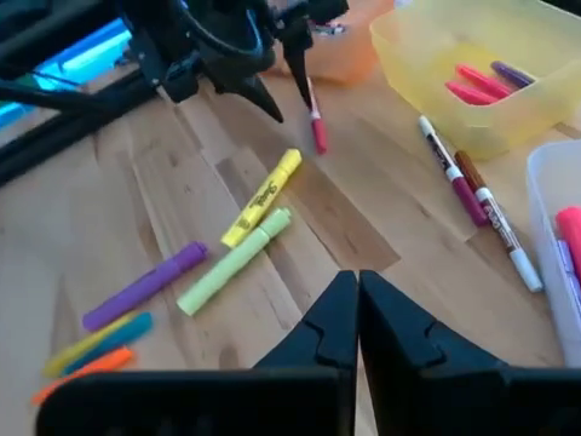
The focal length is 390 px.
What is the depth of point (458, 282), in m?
0.279
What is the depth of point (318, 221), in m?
0.350
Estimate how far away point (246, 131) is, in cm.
46.2
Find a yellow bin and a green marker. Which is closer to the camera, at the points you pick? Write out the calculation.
Yellow bin: pixel (441, 34), depth ≈ 43.1 cm
Green marker: pixel (193, 298), depth ≈ 31.9 cm
Depths: 31.9 < 43.1
Closer to the camera: green marker
